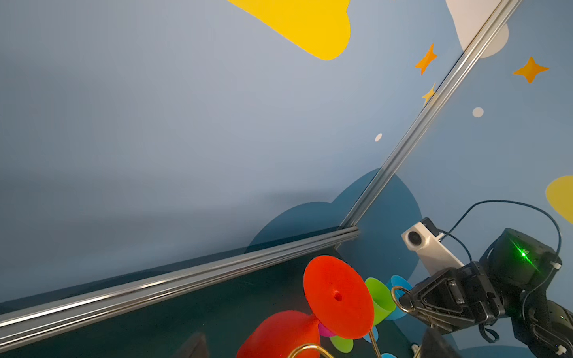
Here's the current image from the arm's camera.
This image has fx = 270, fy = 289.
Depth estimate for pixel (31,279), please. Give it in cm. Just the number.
36.3
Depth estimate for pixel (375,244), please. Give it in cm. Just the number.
86.8
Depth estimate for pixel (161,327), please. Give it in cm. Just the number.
47.4
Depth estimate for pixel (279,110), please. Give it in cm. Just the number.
41.9
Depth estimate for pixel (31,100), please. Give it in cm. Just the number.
25.0
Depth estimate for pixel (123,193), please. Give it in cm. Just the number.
36.0
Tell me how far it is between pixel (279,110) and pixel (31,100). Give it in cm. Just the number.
26.7
